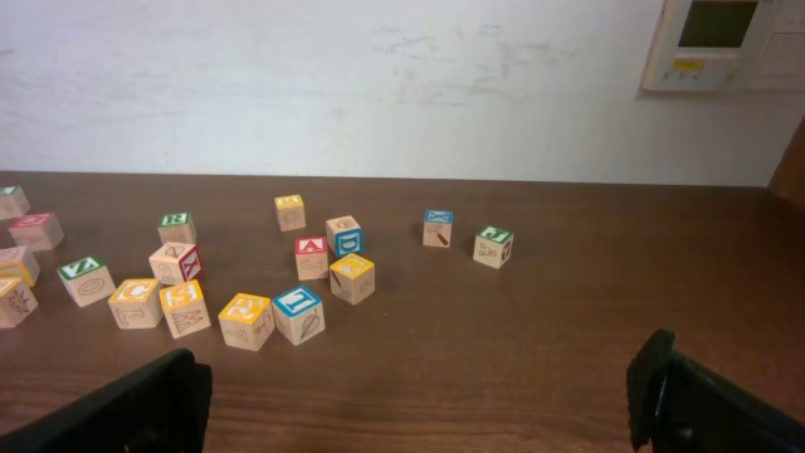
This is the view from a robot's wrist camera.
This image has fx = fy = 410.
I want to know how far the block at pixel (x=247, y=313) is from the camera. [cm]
31.8 centimetres
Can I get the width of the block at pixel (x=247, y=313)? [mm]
42 millimetres
